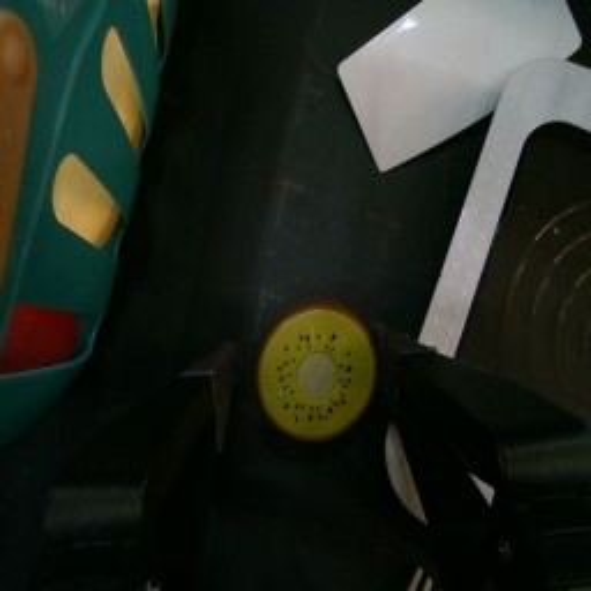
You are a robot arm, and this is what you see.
<question>Tell which is farther away: the spot at x=252, y=379 or the spot at x=116, y=151.
(A) the spot at x=252, y=379 (B) the spot at x=116, y=151</question>
<answer>A</answer>
<question>Tell which is farther away: the spot at x=545, y=361 or the spot at x=109, y=518.
(A) the spot at x=109, y=518 (B) the spot at x=545, y=361</question>
<answer>B</answer>
<question>Tell me the distance from the camera to the spot at x=520, y=317.
(A) 49.5 centimetres (B) 15.1 centimetres (C) 89.6 centimetres (D) 27.3 centimetres</question>
<answer>B</answer>
<question>So how far away from us is the spot at x=543, y=333 in this picture?
(A) 8.2 centimetres (B) 15.0 centimetres (C) 27.6 centimetres (D) 4.5 centimetres</question>
<answer>B</answer>
